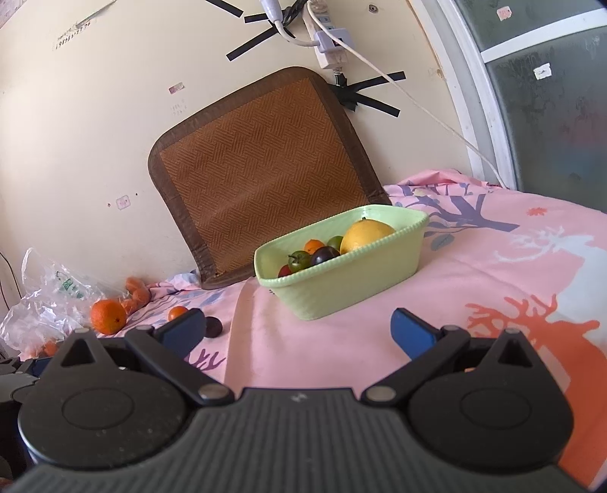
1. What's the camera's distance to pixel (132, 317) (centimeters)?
45.4 cm.
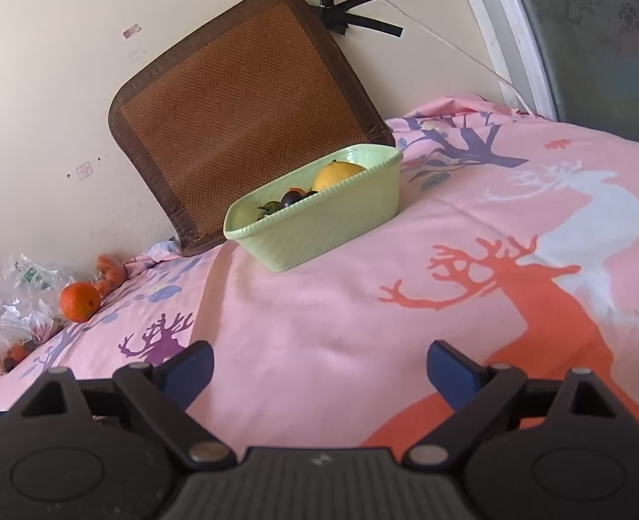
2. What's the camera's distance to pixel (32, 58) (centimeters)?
46.1 cm.
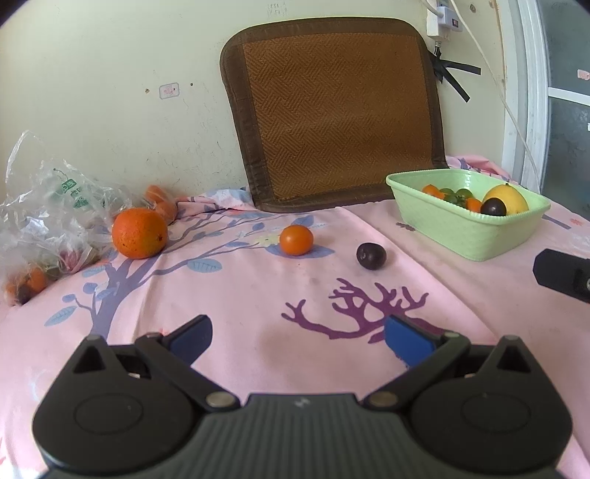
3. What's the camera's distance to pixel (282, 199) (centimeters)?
41.1 cm.
